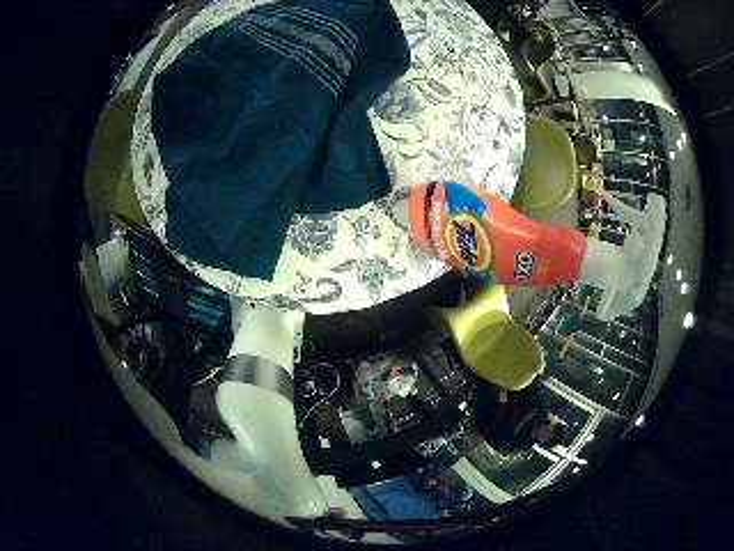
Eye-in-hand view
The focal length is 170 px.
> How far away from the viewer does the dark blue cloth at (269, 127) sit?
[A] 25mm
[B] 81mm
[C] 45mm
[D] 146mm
[D] 146mm
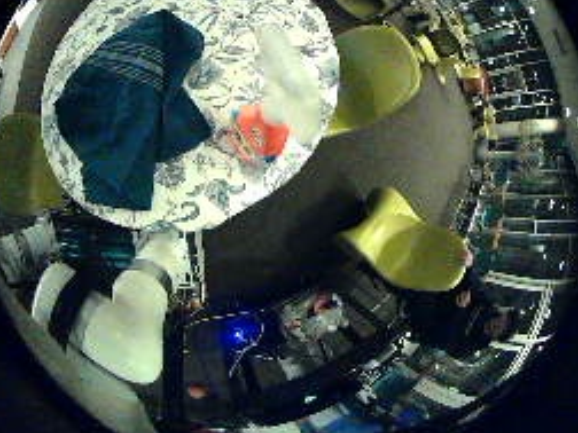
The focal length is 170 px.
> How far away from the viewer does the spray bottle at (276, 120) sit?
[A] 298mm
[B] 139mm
[B] 139mm
